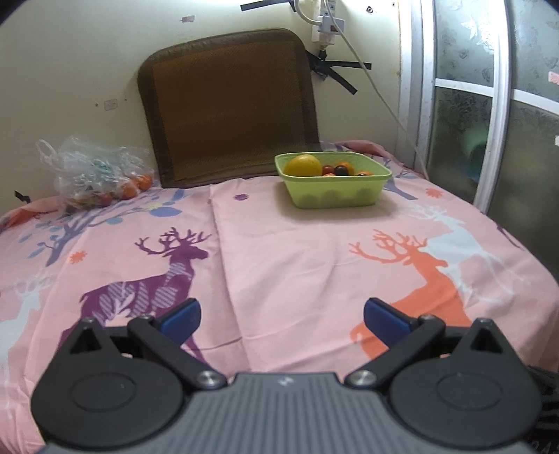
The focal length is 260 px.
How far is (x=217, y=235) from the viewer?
32.0cm

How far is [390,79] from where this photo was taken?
58.7cm

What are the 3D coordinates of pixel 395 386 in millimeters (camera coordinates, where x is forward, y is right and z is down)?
(50, 26, 35)

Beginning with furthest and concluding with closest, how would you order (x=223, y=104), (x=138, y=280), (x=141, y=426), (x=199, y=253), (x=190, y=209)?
(x=223, y=104) > (x=190, y=209) > (x=199, y=253) > (x=138, y=280) > (x=141, y=426)

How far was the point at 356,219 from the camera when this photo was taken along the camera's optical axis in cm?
35.5

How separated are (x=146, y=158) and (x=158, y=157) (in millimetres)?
32

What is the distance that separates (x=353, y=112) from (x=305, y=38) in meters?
0.235

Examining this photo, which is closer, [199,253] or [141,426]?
[141,426]

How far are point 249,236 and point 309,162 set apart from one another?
0.166 m

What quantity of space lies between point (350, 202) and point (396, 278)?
162 millimetres

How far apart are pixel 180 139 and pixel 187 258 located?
369mm

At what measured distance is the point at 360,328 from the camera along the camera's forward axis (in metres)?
0.206

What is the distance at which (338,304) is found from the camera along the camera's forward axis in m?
0.229

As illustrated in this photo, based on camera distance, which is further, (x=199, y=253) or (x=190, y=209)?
(x=190, y=209)

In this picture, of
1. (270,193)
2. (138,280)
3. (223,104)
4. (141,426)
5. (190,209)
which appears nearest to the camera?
(141,426)

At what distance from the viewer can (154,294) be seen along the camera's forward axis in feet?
0.772

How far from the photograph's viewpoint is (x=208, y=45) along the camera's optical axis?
43.2cm

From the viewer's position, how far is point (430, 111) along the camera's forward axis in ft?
1.880

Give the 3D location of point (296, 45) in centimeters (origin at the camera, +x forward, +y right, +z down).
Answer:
(48.1, 2.6, -45.2)

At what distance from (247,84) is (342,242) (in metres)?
0.426

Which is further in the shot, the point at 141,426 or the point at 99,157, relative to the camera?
the point at 99,157

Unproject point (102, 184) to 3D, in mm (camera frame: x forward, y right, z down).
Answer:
(434, -381, -113)

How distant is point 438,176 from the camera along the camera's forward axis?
0.631 metres
